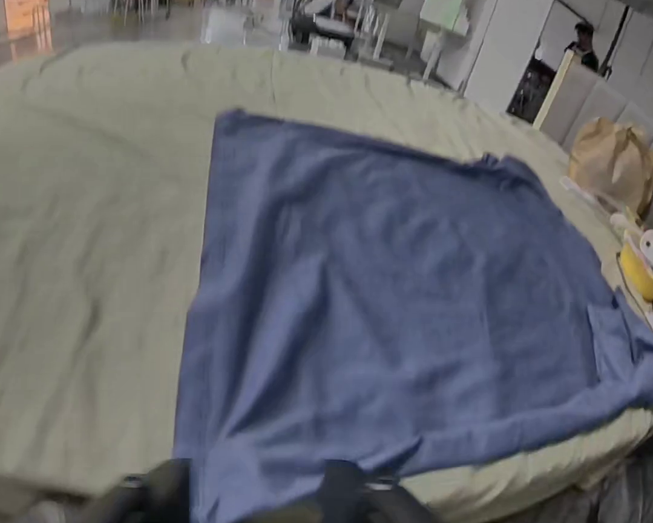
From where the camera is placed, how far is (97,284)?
0.721 feet

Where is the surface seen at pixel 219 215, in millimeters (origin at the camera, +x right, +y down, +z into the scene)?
(-95, -44, 304)

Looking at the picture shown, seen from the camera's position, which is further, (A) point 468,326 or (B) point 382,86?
(B) point 382,86

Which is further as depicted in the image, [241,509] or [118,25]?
[118,25]

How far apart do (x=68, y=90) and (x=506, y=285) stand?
0.773 meters

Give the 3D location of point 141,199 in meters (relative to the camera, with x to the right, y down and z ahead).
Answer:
(-0.176, -0.065, 0.300)

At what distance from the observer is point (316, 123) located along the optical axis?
1.736 ft

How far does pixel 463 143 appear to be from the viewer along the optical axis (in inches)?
27.03

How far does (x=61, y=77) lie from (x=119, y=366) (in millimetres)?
741

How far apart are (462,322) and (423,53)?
544.6cm

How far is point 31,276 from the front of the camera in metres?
0.204

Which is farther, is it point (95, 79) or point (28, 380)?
point (95, 79)

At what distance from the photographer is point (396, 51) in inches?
177.81

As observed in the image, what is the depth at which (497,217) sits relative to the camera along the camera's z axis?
47.7 centimetres

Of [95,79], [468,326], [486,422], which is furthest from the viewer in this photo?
[95,79]

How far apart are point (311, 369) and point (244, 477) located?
0.273ft

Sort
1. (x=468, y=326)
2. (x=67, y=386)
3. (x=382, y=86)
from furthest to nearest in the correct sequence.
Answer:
(x=382, y=86) → (x=468, y=326) → (x=67, y=386)

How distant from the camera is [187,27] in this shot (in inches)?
141.69

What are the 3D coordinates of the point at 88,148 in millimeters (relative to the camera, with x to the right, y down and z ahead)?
(-286, -155, 349)

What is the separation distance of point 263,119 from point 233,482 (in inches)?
17.86

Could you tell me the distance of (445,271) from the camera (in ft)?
1.128

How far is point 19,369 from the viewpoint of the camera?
153 mm

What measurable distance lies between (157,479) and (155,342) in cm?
14.4
